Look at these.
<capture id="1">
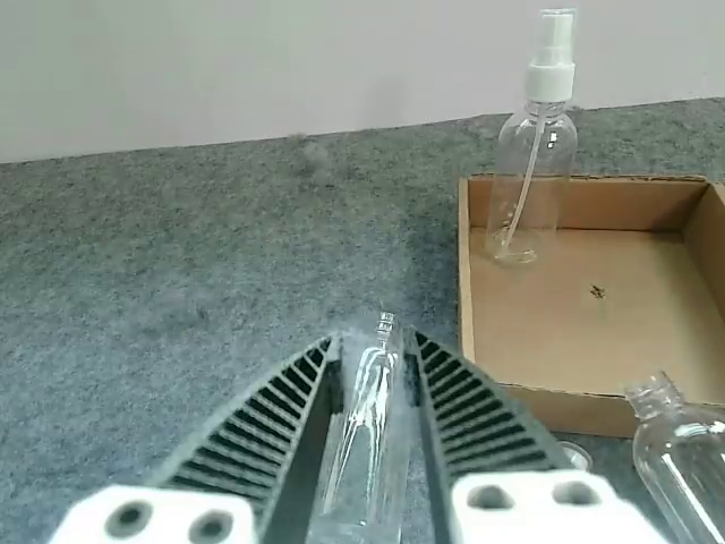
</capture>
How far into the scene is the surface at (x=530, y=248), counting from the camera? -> 32.5cm
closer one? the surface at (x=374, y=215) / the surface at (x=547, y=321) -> the surface at (x=547, y=321)
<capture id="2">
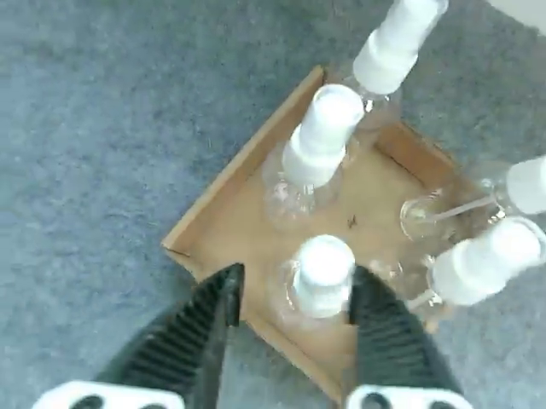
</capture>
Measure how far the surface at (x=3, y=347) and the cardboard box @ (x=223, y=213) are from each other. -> 16.5cm
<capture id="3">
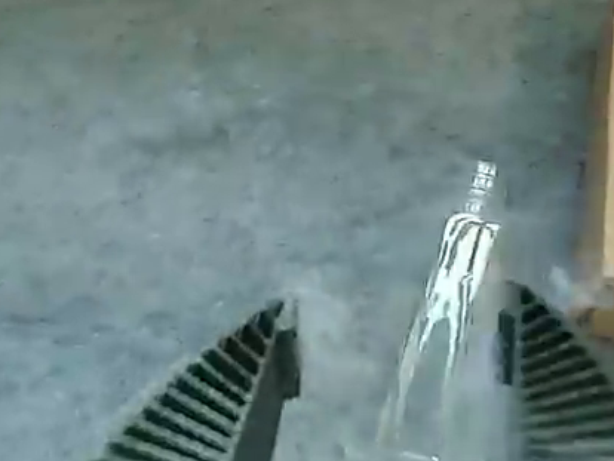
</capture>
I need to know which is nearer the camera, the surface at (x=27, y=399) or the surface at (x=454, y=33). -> the surface at (x=27, y=399)
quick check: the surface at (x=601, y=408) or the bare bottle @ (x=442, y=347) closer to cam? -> the surface at (x=601, y=408)
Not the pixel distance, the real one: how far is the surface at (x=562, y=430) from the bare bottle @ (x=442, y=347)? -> 15.0cm
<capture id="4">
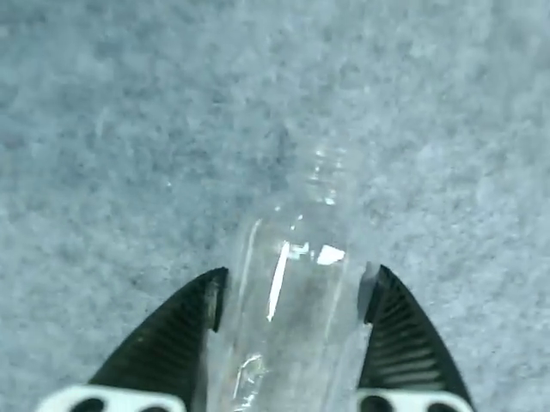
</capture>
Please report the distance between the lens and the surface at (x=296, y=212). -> 12.4cm
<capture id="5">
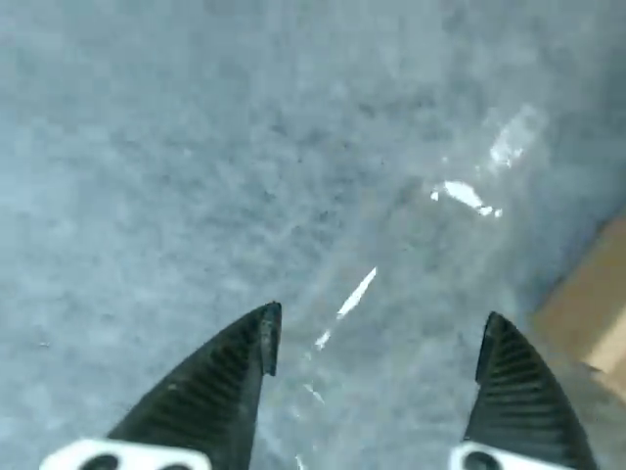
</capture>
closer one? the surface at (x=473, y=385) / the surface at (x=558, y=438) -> the surface at (x=558, y=438)
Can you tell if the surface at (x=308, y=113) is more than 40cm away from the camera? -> nope
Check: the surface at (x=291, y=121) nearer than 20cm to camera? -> yep
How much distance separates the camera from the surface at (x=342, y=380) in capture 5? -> 15.1cm
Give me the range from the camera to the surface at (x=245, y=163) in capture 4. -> 12.2cm
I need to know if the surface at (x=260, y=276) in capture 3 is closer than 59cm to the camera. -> yep
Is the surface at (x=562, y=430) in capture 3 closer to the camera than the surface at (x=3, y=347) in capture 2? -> yep
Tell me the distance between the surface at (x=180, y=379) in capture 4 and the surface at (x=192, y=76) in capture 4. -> 8.1cm
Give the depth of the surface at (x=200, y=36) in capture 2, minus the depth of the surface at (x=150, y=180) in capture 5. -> 13.1cm
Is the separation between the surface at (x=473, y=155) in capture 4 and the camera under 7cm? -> nope
